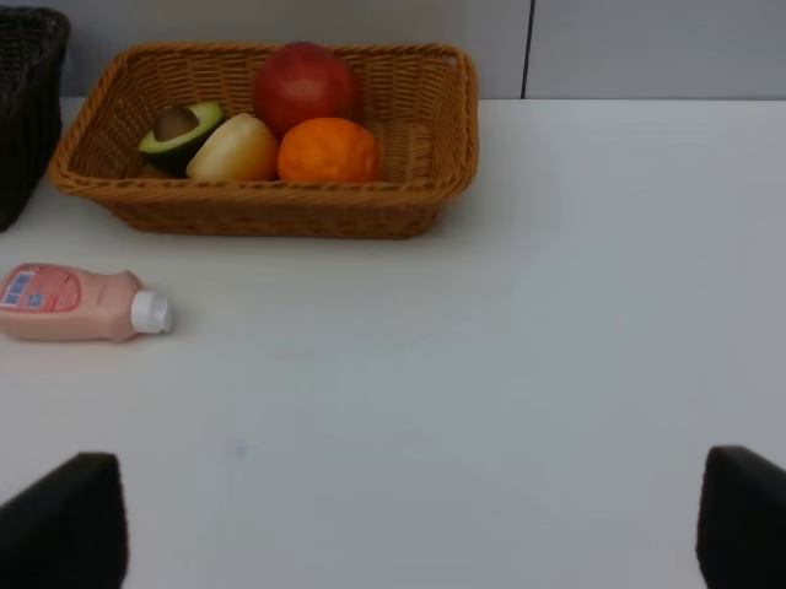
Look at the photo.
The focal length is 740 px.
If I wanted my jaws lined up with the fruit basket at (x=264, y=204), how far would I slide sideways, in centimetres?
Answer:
Left: 8.7 centimetres
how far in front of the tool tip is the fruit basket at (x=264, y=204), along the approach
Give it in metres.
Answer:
0.379 metres
